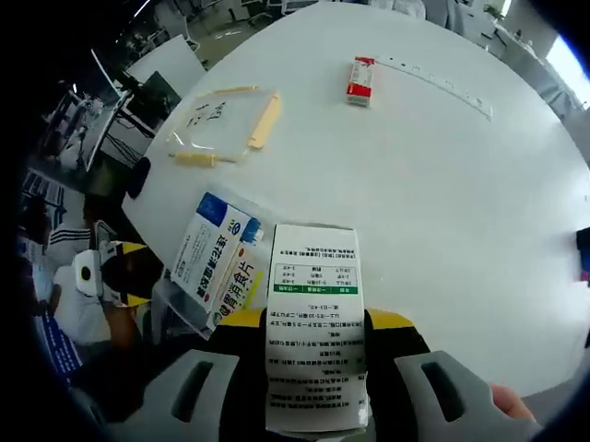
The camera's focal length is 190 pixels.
Seen from the camera, the surface at (347, 99) lies at a depth of 284 millimeters.
Looking through the camera, the surface at (287, 92) is about 302 millimeters away.
Looking through the camera, the surface at (428, 327) is about 205 millimeters away.
The surface at (215, 304) and the surface at (462, 99) are 564 millimeters apart.
Ranking the surface at (389, 248) and the surface at (215, 304) by depth, the farther comes out as the surface at (389, 248).
Between the surface at (323, 287) and the surface at (462, 99), the nearer to the camera turns out to be the surface at (323, 287).
In the real scene, the surface at (389, 248) and the surface at (347, 99) are separated by 253 millimeters, point to point.
